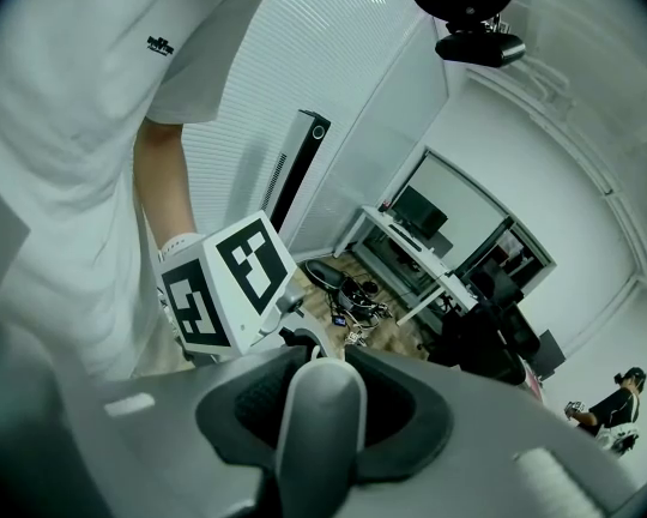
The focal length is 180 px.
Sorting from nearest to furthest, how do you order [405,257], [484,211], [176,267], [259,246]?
[176,267] < [259,246] < [484,211] < [405,257]

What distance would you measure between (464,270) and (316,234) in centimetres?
205.9

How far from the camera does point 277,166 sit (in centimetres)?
72.2

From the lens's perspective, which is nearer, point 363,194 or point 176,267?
point 176,267

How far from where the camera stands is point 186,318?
0.338 ft

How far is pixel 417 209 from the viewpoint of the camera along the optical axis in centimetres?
202.6

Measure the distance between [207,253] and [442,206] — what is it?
8.848 feet

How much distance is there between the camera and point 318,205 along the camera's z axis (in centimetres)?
148.7

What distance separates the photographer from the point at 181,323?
107 mm

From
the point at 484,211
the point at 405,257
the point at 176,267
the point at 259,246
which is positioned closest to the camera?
the point at 176,267

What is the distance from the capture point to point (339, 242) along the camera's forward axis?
2437 mm

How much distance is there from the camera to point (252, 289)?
0.11 metres

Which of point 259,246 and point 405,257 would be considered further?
point 405,257

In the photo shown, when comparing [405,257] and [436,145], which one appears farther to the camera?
[405,257]

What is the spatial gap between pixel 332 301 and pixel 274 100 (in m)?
1.64

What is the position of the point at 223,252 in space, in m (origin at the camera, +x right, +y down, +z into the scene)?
(-0.057, -0.004, 0.096)

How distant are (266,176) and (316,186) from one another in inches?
17.64

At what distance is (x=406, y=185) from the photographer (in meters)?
2.34

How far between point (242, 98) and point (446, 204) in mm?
2472

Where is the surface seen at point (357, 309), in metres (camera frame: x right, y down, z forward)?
(0.328, 0.491, 1.693)

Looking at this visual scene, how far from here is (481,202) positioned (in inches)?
70.59

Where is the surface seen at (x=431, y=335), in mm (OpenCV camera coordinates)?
(1444, 1015, 2105)

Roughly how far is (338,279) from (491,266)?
5.760 ft
